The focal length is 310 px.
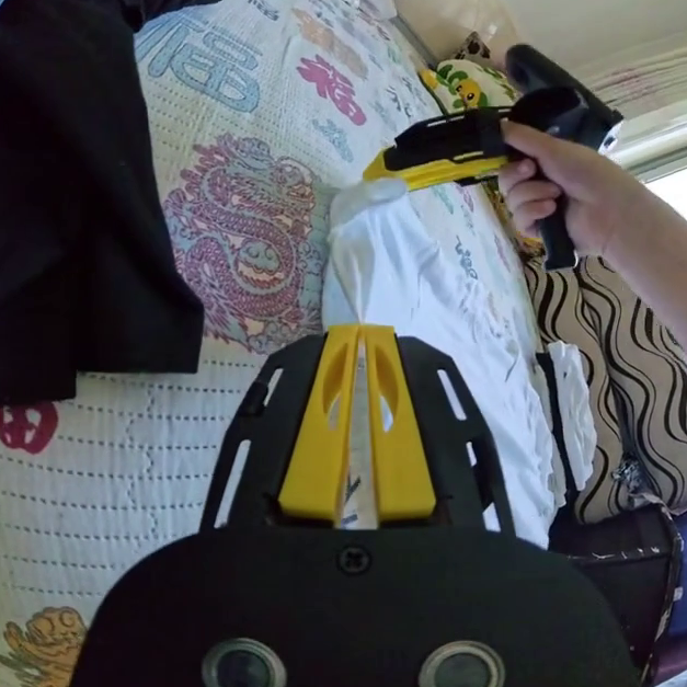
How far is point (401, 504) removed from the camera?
6.3 centimetres

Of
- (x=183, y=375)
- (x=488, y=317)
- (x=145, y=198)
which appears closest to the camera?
(x=145, y=198)

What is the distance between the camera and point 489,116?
0.158m

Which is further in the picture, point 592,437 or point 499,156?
point 592,437

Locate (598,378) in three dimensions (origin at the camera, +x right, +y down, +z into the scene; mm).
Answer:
(847, 136, 801)

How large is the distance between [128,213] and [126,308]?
3.5 centimetres

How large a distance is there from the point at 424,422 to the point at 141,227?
11.7 centimetres

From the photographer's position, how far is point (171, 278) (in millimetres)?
110

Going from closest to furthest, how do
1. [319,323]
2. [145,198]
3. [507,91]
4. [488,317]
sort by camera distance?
1. [145,198]
2. [319,323]
3. [488,317]
4. [507,91]

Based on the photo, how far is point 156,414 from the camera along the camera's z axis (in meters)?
0.120

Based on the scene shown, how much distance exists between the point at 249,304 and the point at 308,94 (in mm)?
259

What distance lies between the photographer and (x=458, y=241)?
1.461 feet

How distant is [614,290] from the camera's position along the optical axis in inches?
32.45

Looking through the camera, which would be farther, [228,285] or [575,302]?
[575,302]

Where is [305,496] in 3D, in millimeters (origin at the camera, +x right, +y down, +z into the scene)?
(-9, 35, 65)

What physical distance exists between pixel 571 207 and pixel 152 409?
27.5 centimetres

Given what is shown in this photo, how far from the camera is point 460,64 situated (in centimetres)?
85.8

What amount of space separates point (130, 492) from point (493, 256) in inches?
28.78

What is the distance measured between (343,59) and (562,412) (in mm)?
841

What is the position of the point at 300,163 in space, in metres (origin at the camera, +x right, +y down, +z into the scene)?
(-0.037, -0.147, 0.225)

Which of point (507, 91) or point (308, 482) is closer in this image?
point (308, 482)

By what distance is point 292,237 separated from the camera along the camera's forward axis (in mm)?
200

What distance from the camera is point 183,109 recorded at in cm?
15.2
